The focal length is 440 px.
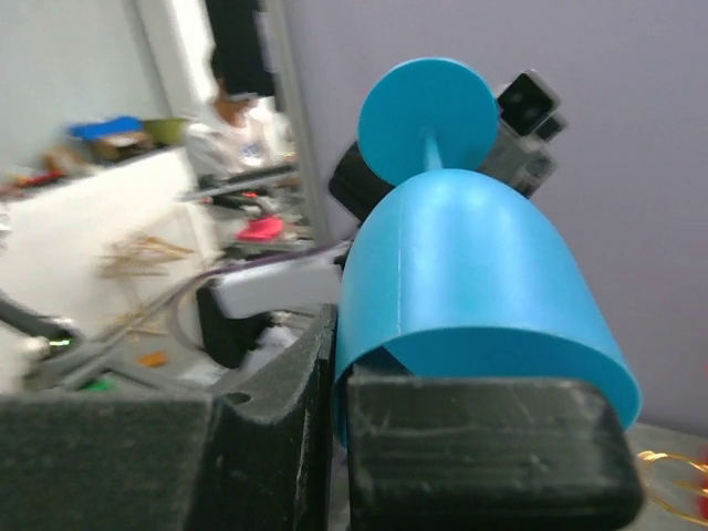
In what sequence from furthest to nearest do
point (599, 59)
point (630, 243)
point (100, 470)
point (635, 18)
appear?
point (630, 243) > point (599, 59) > point (635, 18) > point (100, 470)

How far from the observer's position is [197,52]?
3242mm

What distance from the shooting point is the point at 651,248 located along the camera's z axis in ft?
1.96

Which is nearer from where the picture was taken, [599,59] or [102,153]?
[599,59]

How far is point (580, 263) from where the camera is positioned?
653mm

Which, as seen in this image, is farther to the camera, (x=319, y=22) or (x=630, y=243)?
(x=319, y=22)

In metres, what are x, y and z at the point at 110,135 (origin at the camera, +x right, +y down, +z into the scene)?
(-1.673, -0.841, 2.858)

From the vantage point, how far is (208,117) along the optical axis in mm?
1671

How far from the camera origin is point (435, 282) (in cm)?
10.6

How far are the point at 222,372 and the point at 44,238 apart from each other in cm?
185.0

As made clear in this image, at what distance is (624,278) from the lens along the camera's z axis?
0.63 meters

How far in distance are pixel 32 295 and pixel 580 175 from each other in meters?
2.50

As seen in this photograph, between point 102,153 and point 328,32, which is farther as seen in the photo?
point 102,153

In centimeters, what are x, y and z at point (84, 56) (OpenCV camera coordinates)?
(-189.1, -139.8, 292.8)

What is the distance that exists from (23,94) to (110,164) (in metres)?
0.66

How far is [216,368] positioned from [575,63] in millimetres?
857

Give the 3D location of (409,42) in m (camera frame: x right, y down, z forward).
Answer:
(0.068, -0.313, 0.616)

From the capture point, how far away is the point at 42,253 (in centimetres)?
217.1

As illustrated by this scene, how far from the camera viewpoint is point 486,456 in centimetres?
3.7

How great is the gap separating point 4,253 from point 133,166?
80.3 centimetres

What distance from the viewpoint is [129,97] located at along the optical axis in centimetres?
323.2

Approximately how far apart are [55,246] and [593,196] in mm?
2502

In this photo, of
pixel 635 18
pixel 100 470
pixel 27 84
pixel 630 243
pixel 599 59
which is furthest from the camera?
pixel 27 84
